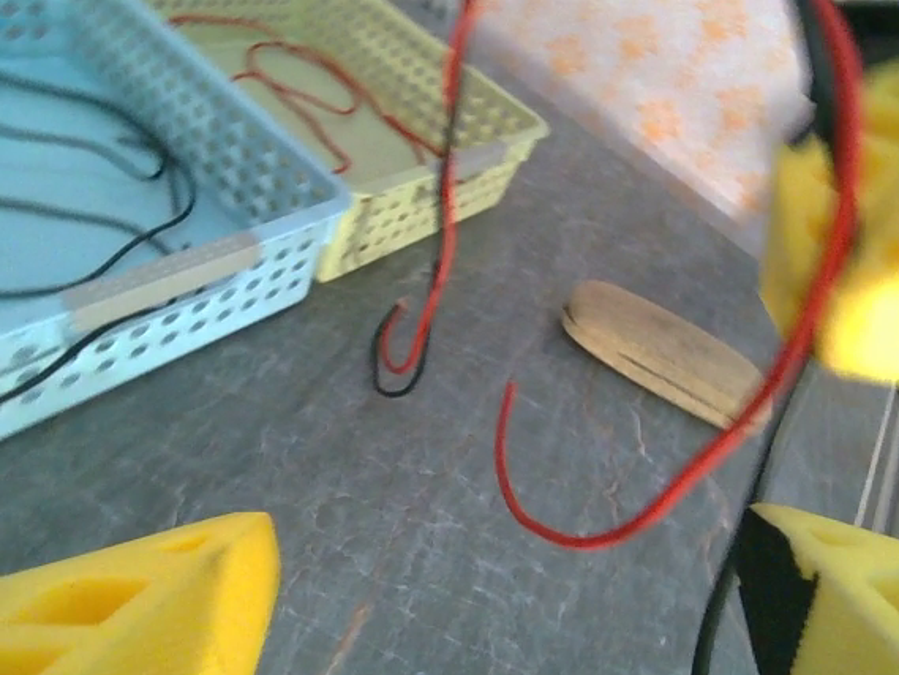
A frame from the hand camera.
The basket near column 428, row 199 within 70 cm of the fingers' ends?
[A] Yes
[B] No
A
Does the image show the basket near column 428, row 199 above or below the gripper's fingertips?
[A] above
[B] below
A
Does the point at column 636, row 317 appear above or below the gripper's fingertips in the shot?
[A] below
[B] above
B
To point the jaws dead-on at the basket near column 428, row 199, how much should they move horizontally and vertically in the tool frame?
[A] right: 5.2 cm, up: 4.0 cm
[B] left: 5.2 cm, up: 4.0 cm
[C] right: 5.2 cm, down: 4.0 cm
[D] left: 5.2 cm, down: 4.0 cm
D
